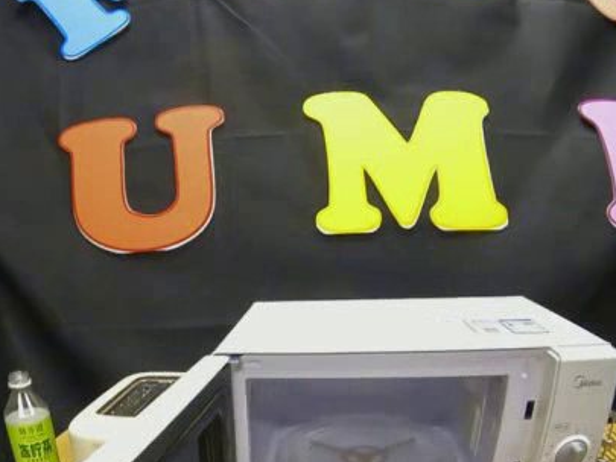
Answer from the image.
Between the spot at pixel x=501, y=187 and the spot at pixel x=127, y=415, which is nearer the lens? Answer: It looks like the spot at pixel x=127, y=415 is nearer.
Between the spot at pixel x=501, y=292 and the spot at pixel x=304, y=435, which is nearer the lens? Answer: It looks like the spot at pixel x=304, y=435 is nearer.
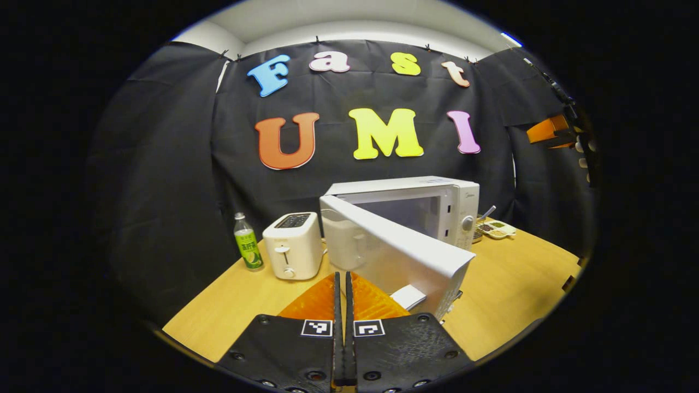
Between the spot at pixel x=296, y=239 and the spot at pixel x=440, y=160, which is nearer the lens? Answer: It looks like the spot at pixel x=296, y=239 is nearer.
